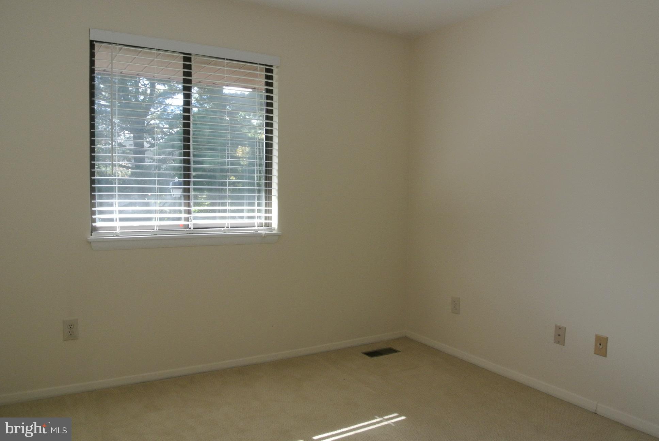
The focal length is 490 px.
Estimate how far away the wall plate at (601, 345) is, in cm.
271.7
